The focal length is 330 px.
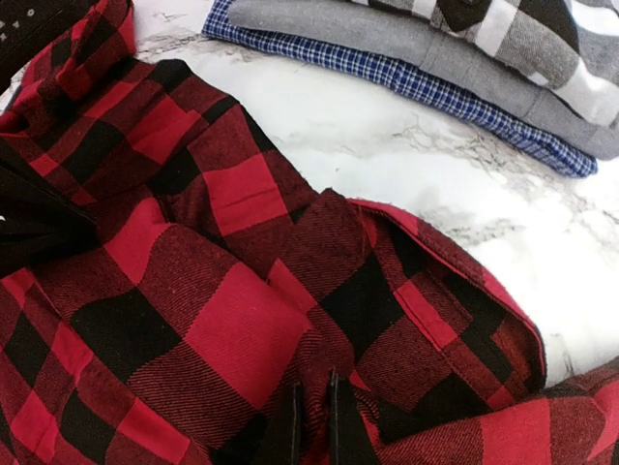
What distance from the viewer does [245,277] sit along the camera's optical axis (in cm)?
12.1

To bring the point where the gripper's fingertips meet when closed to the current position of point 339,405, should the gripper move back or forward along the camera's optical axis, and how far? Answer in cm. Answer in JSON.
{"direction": "back", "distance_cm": 1.8}

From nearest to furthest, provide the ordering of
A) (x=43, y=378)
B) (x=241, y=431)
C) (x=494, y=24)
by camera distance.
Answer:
(x=241, y=431) < (x=494, y=24) < (x=43, y=378)

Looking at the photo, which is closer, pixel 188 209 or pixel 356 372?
pixel 356 372

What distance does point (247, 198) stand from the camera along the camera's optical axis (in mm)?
173

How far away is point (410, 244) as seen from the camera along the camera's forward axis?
0.157m

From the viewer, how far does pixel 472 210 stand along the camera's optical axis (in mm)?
177

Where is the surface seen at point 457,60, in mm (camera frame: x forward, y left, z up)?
(148, -83, 89)

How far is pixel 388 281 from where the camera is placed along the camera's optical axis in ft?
0.500

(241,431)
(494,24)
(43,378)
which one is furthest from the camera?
(43,378)

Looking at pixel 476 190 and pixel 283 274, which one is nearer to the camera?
pixel 283 274

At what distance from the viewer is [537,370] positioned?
13.2 centimetres

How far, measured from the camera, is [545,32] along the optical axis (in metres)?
0.107

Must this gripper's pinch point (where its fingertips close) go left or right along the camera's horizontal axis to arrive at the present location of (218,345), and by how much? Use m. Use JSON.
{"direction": "left", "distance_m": 0.030}

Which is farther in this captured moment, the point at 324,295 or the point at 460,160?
the point at 460,160

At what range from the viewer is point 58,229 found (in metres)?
0.126

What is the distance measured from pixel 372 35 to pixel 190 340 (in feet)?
0.567

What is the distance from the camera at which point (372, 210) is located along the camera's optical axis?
152 mm

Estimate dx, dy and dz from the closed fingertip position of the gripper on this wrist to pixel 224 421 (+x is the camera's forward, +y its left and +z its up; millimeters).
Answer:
(3, 27, -12)

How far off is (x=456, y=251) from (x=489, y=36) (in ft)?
0.343

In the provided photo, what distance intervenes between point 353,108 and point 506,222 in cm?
11.7

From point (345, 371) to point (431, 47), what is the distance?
164mm

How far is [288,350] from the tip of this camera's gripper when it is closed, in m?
0.019

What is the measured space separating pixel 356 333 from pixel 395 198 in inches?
3.19

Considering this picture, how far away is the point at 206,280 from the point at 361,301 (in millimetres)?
64

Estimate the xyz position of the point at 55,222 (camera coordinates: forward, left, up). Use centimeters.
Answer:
(12.1, 11.0, 0.3)

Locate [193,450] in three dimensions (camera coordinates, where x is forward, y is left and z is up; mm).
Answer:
(136, 54, -111)
